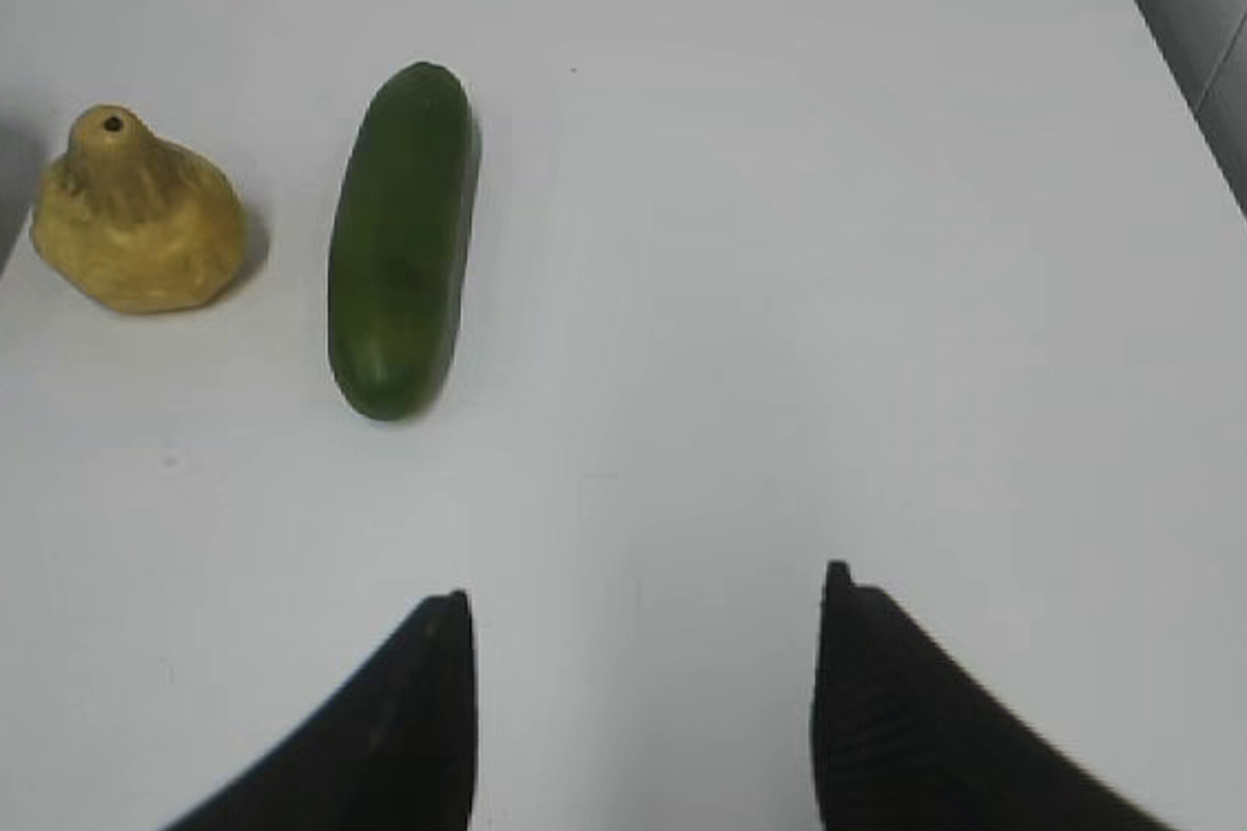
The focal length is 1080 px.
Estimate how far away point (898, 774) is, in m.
0.09
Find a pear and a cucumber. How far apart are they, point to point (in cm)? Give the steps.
Pear: pixel (136, 216), depth ≈ 39.0 cm
Cucumber: pixel (399, 240), depth ≈ 40.9 cm
Difference in the image plane ≈ 8.9 cm
Depth difference = 40.9 - 39.0 = 1.9 cm
Total distance = sqrt(difference in the image plane^2 + depth difference^2) = sqrt(8.9^2 + 1.9^2) = 9.1 cm
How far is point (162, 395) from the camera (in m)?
0.41
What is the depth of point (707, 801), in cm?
33.1
